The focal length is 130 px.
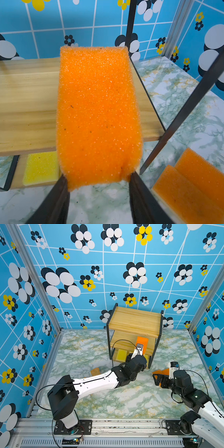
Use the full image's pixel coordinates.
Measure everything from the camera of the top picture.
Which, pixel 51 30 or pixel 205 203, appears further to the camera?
pixel 51 30

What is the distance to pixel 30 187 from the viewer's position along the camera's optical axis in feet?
0.881

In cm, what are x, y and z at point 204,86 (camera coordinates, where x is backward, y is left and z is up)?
(-10.4, -7.1, 1.9)

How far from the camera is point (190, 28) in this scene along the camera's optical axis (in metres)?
0.558

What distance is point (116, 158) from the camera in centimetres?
9.1

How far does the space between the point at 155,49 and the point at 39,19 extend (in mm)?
532

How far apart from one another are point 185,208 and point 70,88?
0.983 ft

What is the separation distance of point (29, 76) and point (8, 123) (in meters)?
0.103

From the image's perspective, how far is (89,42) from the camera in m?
0.480

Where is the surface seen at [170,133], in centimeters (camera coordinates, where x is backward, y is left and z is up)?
(-15.8, -6.7, -2.3)

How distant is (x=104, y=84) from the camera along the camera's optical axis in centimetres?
11.0

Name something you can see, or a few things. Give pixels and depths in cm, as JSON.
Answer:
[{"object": "flat orange rectangular foam sponge", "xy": [98, 116], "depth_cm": 9.9}]

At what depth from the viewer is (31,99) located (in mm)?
187

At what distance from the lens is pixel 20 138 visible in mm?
148

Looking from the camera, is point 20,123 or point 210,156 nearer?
point 20,123

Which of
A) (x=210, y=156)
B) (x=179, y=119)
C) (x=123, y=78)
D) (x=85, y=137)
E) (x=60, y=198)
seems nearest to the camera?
(x=60, y=198)

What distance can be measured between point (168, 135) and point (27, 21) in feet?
1.564

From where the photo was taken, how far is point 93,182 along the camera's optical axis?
3.41 inches
